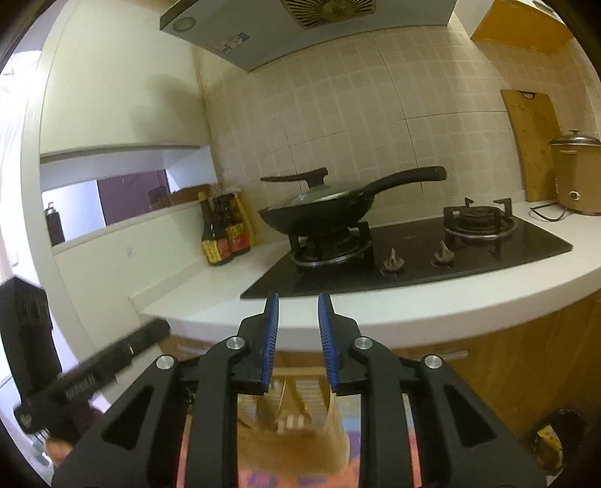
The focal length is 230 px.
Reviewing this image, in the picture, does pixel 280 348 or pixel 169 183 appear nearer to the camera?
pixel 280 348

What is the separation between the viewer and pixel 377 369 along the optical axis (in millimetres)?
61

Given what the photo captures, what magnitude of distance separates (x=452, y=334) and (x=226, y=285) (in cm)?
52.7

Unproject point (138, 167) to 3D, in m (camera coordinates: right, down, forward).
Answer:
(-0.727, -0.345, 0.817)

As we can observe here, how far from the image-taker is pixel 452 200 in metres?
0.702

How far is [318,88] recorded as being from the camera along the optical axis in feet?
2.399

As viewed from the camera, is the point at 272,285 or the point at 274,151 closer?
the point at 272,285

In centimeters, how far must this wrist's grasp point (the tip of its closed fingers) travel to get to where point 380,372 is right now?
7.4

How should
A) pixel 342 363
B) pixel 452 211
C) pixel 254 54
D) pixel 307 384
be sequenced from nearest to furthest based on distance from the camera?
pixel 342 363
pixel 307 384
pixel 452 211
pixel 254 54

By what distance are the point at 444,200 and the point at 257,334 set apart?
0.854 metres

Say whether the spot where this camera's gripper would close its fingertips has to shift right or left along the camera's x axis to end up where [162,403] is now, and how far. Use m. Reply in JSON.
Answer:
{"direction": "left", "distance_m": 0.042}

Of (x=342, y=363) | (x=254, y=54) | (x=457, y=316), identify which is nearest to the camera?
(x=342, y=363)

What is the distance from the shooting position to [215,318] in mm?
411

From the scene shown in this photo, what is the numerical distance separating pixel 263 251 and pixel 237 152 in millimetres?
447

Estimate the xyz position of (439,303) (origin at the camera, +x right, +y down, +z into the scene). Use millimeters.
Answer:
(196, 83, 274)

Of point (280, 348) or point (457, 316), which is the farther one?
point (280, 348)

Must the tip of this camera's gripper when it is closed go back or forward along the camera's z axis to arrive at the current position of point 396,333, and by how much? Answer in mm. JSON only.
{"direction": "forward", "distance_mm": 150}

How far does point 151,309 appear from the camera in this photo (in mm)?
525

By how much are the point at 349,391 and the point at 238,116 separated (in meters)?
1.038

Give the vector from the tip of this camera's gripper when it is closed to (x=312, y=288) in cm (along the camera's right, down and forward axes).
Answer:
(2.4, 4.8, 30.1)

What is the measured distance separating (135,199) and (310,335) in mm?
1480

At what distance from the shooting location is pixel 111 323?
439mm

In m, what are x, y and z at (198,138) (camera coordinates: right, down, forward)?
(-0.443, -0.463, 0.864)

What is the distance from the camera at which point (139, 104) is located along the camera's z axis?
0.561 metres

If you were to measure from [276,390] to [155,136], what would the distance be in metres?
0.858

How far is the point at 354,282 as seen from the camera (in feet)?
1.352

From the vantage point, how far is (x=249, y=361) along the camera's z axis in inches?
2.88
